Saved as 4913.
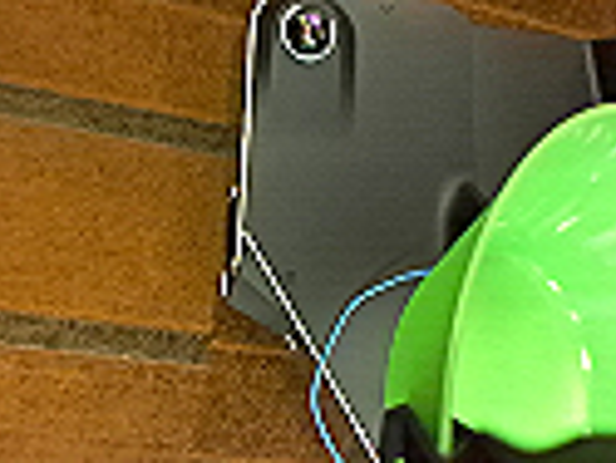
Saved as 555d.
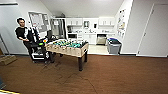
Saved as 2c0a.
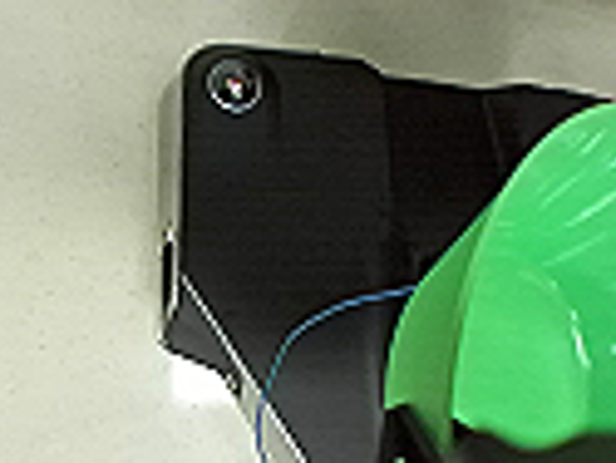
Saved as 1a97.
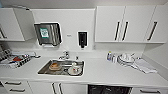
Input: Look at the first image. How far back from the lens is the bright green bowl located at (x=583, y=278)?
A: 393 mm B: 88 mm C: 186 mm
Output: C
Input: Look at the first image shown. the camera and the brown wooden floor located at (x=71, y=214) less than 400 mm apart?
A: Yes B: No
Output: B
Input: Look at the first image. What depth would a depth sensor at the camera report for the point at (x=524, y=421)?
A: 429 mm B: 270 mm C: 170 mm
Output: C
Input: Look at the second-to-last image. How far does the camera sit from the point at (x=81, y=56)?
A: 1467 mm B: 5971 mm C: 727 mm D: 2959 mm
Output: C
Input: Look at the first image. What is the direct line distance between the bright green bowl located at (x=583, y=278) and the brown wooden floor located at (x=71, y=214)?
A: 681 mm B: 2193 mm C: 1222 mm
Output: A
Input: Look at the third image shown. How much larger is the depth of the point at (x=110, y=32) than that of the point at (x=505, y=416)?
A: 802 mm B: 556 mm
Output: B
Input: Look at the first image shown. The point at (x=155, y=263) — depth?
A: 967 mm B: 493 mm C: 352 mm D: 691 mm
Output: D
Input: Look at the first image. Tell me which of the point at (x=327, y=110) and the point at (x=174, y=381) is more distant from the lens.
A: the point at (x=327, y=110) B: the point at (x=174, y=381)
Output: B
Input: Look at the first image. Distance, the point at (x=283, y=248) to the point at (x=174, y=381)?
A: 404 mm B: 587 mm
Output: A
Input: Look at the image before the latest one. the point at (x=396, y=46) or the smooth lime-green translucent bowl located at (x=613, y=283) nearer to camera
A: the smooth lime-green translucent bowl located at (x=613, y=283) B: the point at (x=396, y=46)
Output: A
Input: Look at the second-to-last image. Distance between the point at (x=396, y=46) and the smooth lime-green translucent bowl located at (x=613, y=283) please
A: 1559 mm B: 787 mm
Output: B
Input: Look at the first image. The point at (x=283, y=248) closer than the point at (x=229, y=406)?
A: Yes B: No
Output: A
